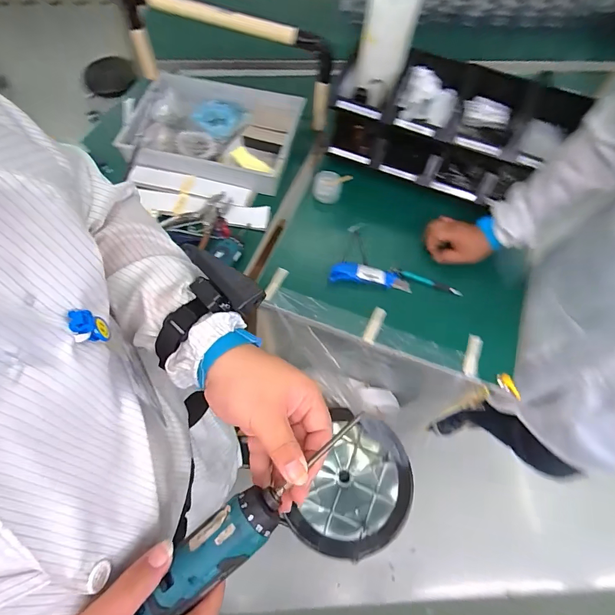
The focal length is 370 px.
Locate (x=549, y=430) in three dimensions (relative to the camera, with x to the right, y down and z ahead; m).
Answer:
(0.488, 0.249, 0.748)

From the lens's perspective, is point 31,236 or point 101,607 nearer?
point 31,236

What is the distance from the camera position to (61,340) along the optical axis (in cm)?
23.1

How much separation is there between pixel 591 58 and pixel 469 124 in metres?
1.117

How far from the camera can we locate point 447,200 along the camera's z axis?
0.779 metres

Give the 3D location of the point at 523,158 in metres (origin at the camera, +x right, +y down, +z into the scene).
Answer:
(0.383, -0.264, 0.664)

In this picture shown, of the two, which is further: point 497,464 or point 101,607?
point 497,464

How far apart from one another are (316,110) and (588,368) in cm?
70.7

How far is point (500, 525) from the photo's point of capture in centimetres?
113.7

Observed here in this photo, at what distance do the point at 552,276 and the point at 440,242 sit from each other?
199mm

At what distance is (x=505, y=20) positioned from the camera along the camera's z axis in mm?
1500

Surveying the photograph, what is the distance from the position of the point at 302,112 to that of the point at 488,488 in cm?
124.1

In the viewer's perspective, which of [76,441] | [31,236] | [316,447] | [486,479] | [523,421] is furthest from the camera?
[486,479]

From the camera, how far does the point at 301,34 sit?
71.6 centimetres

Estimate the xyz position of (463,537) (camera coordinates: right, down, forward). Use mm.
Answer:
(473, 697, 1112)

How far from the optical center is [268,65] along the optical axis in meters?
1.253

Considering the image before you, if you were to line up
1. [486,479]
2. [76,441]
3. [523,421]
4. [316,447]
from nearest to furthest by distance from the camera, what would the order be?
[76,441] < [316,447] < [523,421] < [486,479]

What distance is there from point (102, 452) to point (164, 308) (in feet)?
0.401

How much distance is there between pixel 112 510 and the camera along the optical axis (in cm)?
27.2

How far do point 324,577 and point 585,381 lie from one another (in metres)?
0.893

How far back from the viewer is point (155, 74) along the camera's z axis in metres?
0.915

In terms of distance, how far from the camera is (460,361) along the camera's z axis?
642 millimetres

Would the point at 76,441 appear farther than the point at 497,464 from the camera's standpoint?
No
